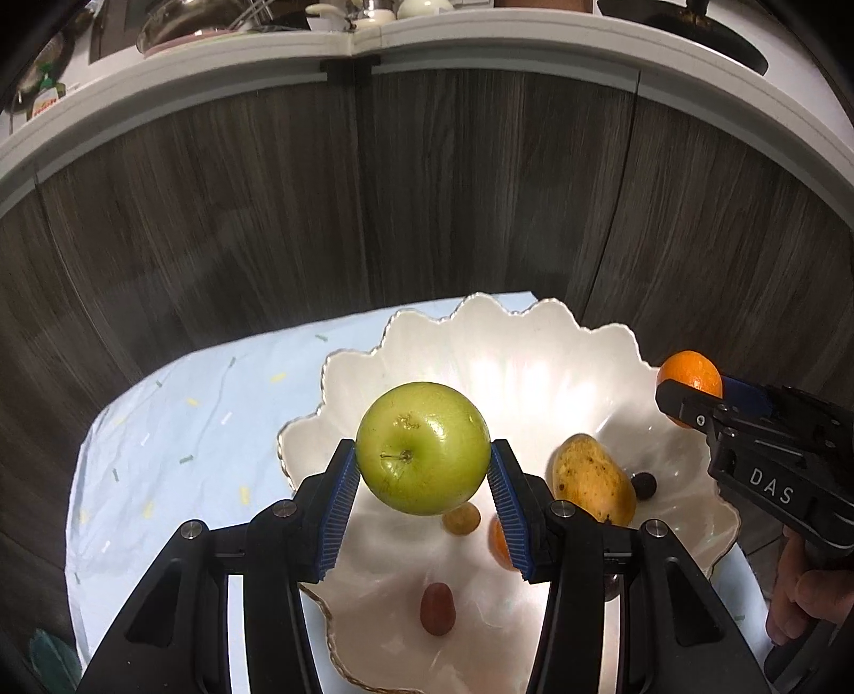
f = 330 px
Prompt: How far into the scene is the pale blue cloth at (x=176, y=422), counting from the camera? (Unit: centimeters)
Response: 23.7 centimetres

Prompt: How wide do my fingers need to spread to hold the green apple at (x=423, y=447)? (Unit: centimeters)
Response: 4.5 centimetres

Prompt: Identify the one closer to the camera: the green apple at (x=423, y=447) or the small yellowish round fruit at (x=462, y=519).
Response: The green apple

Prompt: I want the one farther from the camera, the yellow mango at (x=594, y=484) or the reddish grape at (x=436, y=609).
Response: The yellow mango

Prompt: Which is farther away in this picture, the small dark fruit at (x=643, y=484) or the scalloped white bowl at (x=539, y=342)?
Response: The scalloped white bowl

